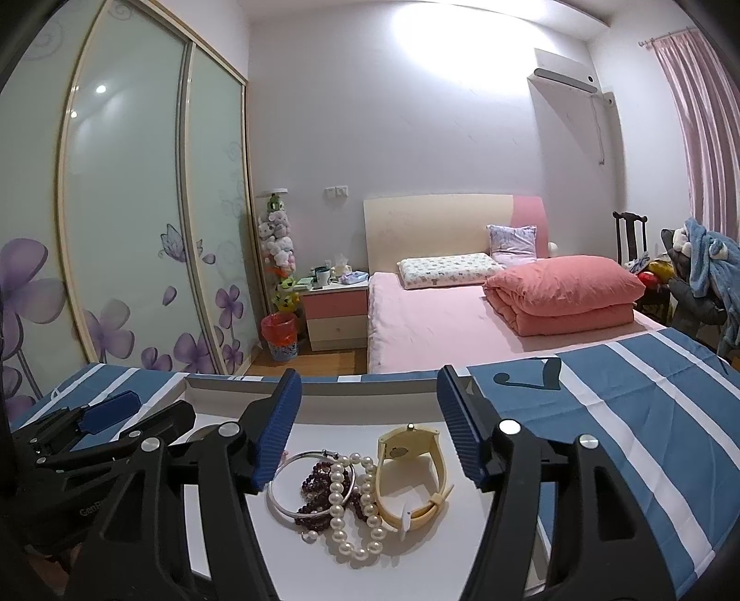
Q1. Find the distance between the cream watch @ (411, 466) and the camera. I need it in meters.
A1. about 0.19 m

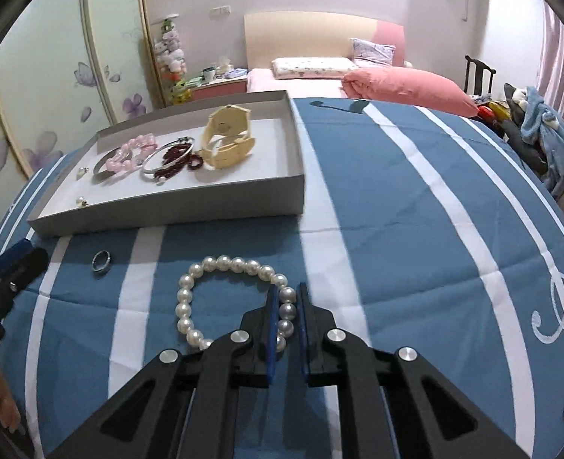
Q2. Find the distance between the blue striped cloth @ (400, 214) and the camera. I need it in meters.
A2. about 0.16 m

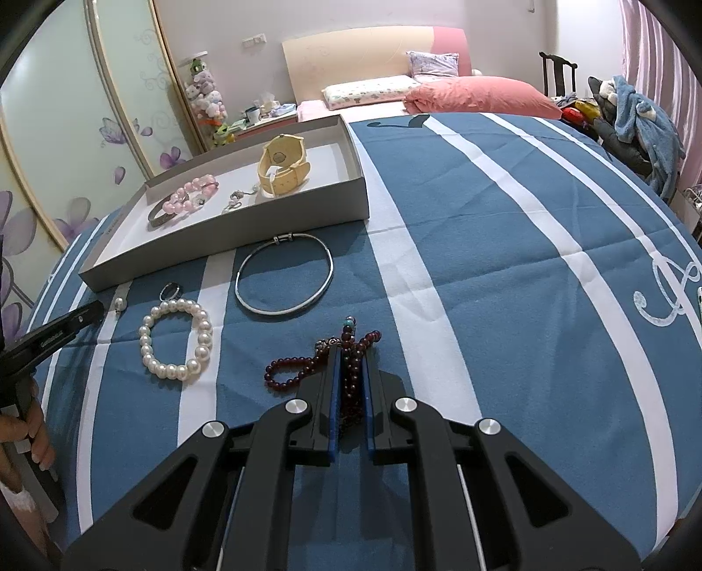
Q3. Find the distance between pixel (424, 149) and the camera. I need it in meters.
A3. about 0.27 m

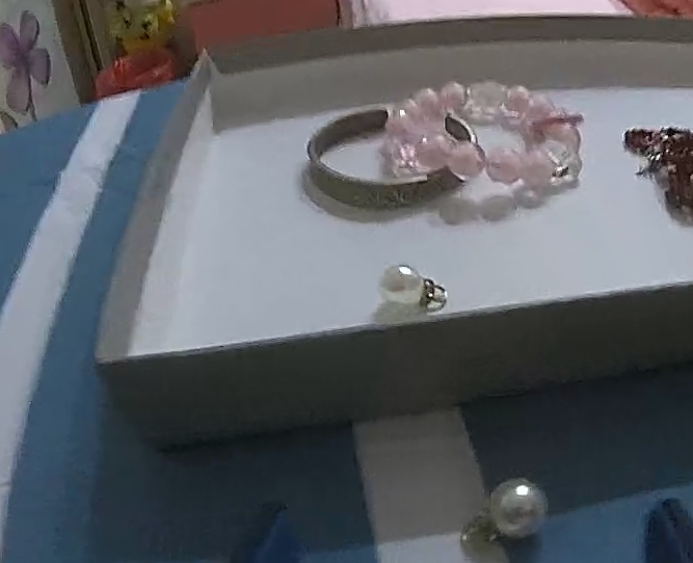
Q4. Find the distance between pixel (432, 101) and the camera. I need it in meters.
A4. about 0.27 m

